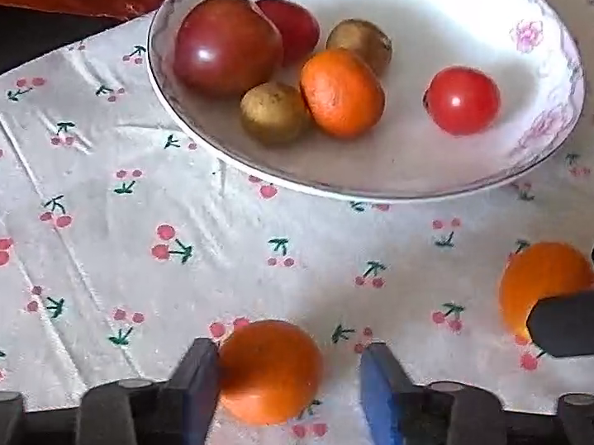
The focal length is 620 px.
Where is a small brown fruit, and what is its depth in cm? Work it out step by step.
Pixel: (358, 35)
Edges: (335, 27), (391, 58)
Span in pixels = sqrt((391 - 335)**2 + (58 - 27)**2) = 64 px
Actual span ~ 2.8 cm
Depth = focal length * actual span / span in pixels = 620 * 2.8 / 64 = 27.1 cm
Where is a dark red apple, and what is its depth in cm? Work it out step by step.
Pixel: (229, 47)
Edges: (188, 86), (261, 13)
Span in pixels = sqrt((261 - 188)**2 + (86 - 13)**2) = 103 px
Actual span ~ 3.9 cm
Depth = focal length * actual span / span in pixels = 620 * 3.9 / 103 = 23.5 cm
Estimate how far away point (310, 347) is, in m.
0.170
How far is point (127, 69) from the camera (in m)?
0.269
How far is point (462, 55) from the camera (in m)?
0.276
